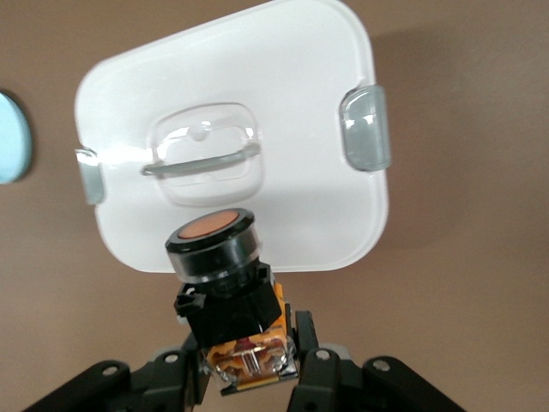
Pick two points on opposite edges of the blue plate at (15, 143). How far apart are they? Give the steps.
Physical span ≈ 14.6 cm
Opposite edges: (15, 104), (15, 179)
Span in the image = 179 - 104 = 75 px
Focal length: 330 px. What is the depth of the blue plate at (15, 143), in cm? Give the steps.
Depth = focal length × physical span / span in the image = 330 × 14.6 / 75 = 64.2 cm
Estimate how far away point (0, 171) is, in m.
0.67
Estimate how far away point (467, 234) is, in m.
0.39
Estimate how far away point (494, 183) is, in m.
0.37
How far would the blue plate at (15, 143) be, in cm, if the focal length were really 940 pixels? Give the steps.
Depth = focal length × physical span / span in the image = 940 × 14.6 / 75 = 183.0 cm
